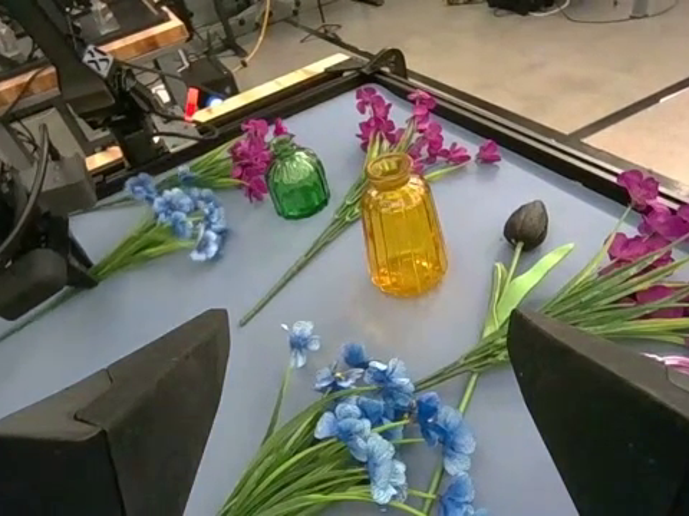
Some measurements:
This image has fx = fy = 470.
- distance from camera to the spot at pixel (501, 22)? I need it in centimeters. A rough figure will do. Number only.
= 319
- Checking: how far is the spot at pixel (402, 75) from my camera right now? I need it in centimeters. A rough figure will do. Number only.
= 76
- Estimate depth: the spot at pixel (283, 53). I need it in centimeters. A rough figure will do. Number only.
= 357
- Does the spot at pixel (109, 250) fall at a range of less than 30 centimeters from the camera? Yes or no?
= No.
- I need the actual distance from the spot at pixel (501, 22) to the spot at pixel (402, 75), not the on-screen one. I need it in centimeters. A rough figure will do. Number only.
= 295
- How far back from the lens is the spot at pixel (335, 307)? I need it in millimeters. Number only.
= 395
